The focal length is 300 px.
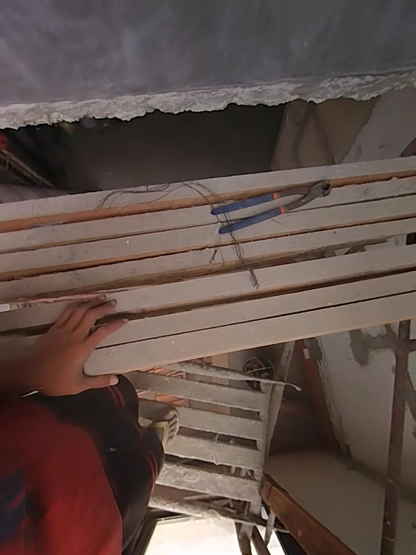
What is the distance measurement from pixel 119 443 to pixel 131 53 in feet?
2.54

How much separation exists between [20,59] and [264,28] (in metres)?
0.43

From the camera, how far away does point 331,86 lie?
65.2 cm

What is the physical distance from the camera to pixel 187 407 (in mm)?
1177

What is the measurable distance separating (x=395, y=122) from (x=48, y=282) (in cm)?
159.0

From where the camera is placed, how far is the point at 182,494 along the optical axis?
1.08 metres

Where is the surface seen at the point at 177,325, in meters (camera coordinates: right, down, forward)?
(-0.048, 0.075, 0.469)

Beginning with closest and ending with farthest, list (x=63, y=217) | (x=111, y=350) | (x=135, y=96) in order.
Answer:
(x=111, y=350)
(x=63, y=217)
(x=135, y=96)

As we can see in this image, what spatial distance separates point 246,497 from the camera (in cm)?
107.9

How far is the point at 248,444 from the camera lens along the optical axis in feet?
3.71

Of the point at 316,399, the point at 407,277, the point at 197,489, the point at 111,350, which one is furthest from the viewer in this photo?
the point at 316,399

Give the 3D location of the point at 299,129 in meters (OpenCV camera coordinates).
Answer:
(0.676, -1.092, 2.210)

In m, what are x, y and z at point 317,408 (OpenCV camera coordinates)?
(0.913, 1.089, 2.493)

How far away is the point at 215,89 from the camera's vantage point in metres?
0.62

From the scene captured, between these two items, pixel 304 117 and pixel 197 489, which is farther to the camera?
pixel 304 117

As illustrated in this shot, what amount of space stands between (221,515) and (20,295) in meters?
1.01

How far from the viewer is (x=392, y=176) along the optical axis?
0.58 metres

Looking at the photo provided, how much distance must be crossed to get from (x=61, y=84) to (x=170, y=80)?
21.0cm

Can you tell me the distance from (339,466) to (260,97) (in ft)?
7.56

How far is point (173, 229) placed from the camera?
1.812ft

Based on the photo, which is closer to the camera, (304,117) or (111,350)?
(111,350)

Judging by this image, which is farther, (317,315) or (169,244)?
(169,244)

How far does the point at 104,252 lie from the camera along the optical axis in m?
0.53
